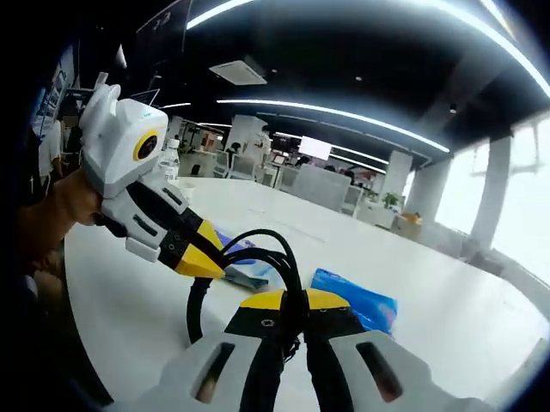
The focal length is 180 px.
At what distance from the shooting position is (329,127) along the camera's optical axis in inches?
205.32

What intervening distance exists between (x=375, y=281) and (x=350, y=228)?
1.411ft

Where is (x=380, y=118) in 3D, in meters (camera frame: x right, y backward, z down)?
(2.049, -3.499, -2.102)

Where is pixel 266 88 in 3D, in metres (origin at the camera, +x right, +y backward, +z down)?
(-0.594, -3.661, -2.897)

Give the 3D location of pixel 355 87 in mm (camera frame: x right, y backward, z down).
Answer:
(1174, -2677, -2246)

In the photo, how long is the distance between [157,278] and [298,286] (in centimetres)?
20.0

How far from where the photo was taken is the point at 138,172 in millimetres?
119

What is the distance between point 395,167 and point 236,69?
521.6cm

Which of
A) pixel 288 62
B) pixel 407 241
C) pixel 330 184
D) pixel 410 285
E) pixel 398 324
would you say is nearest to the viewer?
pixel 398 324

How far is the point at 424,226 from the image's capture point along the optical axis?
1090 mm

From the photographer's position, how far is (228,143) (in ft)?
16.653

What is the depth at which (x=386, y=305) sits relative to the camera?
0.194 metres

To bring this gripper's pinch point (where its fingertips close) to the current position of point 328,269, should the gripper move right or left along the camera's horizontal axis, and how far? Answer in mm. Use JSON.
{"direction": "right", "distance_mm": 68}

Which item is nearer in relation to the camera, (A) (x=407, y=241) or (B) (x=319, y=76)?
(A) (x=407, y=241)

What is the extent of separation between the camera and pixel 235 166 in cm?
289.7

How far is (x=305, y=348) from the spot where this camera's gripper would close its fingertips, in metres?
0.107

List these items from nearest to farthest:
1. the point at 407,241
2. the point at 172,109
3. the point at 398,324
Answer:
the point at 398,324
the point at 407,241
the point at 172,109

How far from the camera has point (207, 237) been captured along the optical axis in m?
0.167

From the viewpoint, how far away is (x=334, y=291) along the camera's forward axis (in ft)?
0.720

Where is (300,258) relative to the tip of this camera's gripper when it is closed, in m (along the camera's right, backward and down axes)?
(0.008, -0.256, 0.050)

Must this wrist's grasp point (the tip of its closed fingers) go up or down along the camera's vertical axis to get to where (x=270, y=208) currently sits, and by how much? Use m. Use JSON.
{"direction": "up", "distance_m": 0.061}

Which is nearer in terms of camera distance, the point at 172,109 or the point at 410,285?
the point at 410,285

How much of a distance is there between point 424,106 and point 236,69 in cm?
356.0

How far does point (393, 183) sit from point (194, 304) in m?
6.098

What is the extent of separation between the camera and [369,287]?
1.081ft

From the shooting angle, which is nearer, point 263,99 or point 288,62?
point 288,62

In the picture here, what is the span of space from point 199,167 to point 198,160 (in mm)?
243
